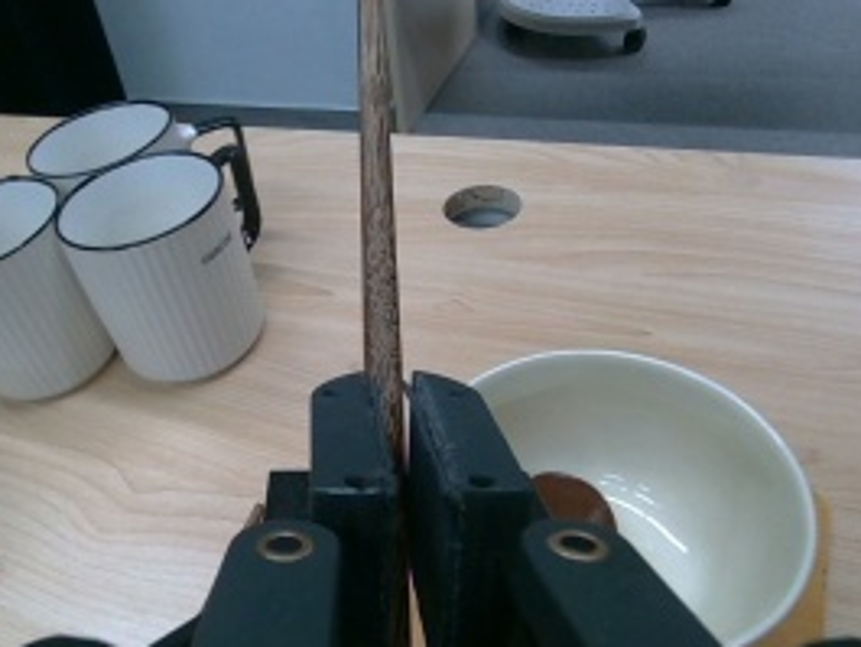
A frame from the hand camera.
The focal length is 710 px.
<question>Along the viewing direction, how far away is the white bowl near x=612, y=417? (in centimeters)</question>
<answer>roughly 27 cm</answer>
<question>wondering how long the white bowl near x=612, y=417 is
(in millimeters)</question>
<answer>roughly 110 mm</answer>
